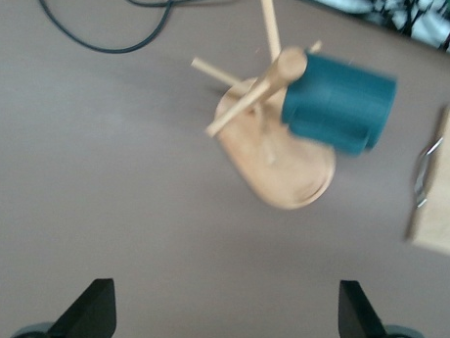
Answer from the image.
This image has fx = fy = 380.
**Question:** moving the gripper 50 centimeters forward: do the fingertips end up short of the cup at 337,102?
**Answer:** no

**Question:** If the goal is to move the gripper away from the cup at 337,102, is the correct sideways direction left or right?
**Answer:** left

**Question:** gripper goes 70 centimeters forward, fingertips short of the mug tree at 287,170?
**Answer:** no

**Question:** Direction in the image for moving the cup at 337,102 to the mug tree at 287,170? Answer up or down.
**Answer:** down

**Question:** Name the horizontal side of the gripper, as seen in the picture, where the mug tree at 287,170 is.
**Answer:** right

